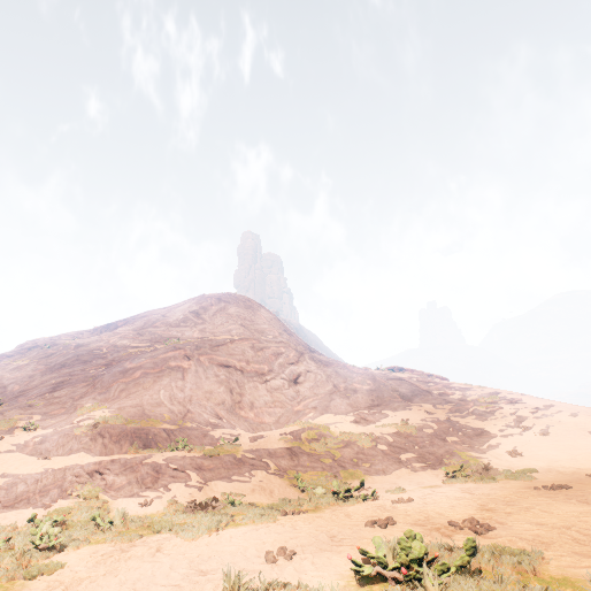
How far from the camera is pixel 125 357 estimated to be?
27171 mm

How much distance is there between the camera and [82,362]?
28.2 metres

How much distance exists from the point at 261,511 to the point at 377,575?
5.41 m

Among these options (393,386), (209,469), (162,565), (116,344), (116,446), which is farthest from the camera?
(116,344)

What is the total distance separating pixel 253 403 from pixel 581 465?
16080mm

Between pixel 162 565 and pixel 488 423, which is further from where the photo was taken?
pixel 488 423

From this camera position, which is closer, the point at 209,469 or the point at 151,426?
the point at 209,469

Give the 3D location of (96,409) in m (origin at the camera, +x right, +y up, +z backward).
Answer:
(-10.40, -6.07, -18.31)

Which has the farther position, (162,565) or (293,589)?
(162,565)

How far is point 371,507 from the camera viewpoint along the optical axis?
905cm

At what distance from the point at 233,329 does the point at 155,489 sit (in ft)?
89.3

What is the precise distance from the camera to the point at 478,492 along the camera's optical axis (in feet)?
33.3

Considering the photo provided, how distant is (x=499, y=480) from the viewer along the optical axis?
483 inches

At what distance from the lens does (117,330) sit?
39.1 m

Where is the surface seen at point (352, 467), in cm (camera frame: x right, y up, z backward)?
(228, -704, -1442)

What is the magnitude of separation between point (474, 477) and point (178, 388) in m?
15.6

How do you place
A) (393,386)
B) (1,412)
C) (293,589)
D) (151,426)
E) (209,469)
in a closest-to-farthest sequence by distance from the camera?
(293,589)
(209,469)
(151,426)
(1,412)
(393,386)

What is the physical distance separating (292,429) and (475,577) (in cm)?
1414

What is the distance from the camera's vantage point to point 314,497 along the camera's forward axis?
1033 centimetres

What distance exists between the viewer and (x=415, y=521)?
7.14m

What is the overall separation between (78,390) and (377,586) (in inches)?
862

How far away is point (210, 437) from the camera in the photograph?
54.7 feet

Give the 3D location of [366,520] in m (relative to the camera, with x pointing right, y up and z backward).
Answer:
(1.51, -4.89, -7.61)
